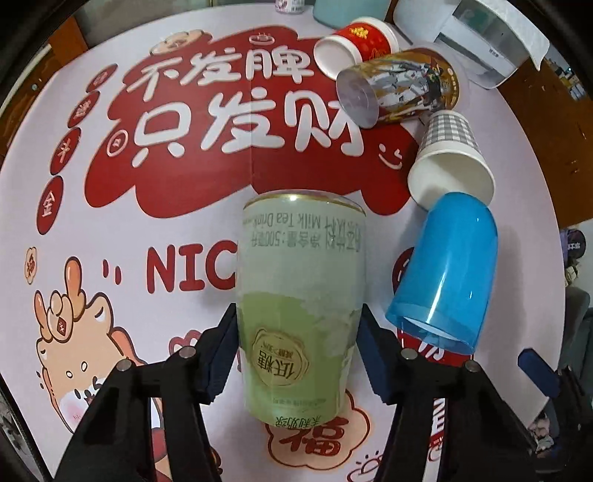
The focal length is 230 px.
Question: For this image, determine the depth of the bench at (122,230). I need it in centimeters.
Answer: I'd estimate 13.7cm.

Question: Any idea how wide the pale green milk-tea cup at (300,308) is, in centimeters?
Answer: Around 5.5cm across.

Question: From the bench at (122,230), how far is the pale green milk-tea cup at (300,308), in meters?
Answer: 0.148m

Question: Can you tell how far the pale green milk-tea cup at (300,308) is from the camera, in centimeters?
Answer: Roughly 8.5cm from the viewpoint.

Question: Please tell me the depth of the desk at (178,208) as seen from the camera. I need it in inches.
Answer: It's 5.7in away.

